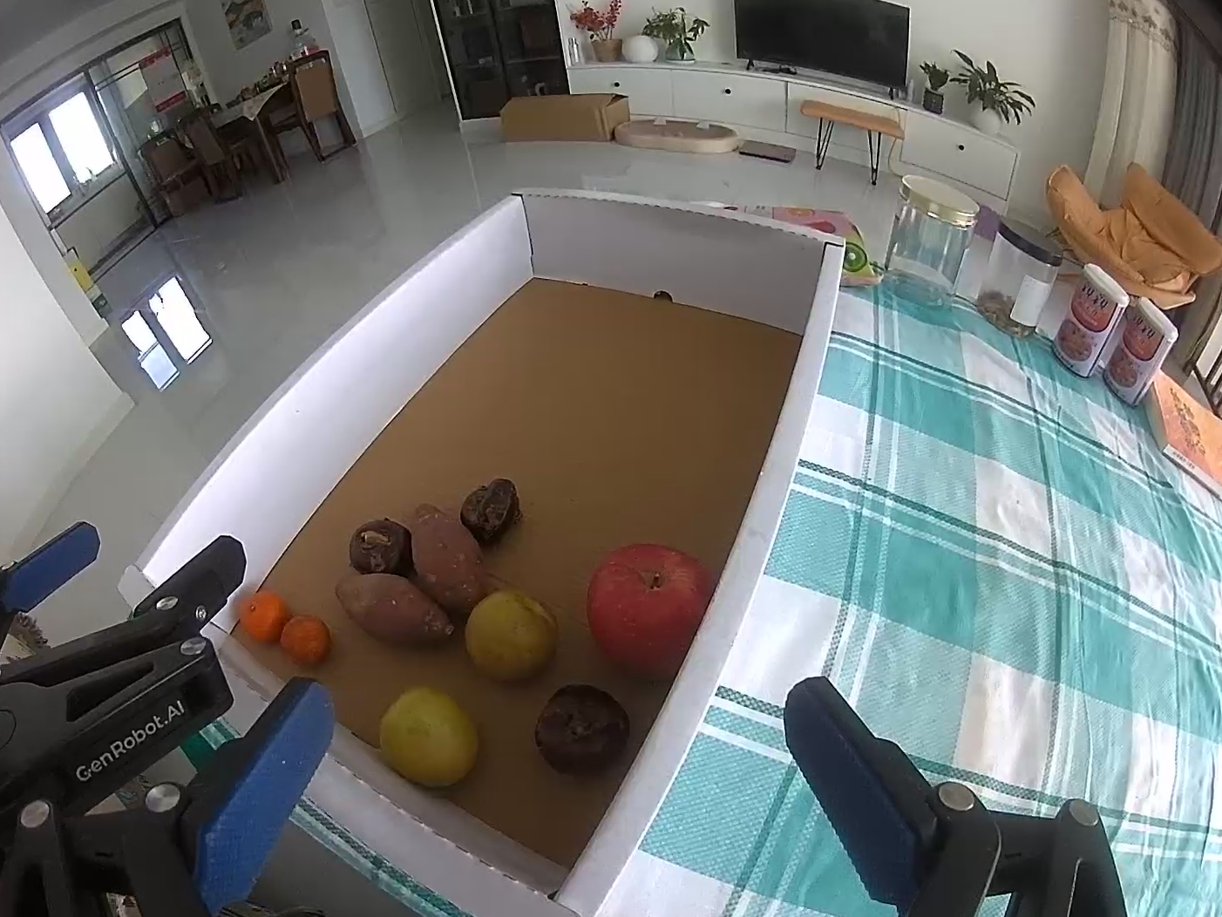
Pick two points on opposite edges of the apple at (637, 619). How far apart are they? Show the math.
Actual size ≈ 6.4 cm
Endpoints: (617, 665), (669, 548)
Size in pixels = sqrt((669 - 617)^2 + (665 - 548)^2) = 128 px
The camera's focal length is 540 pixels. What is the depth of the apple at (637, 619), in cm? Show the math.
Depth = focal length * actual size / size in pixels = 540 * 6.4 / 128 = 27.0 cm
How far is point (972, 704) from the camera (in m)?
0.239
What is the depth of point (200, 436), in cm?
145.8
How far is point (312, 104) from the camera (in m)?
2.731
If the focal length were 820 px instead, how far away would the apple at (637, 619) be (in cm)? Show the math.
Depth = focal length * actual size / size in pixels = 820 * 6.4 / 128 = 41.0 cm
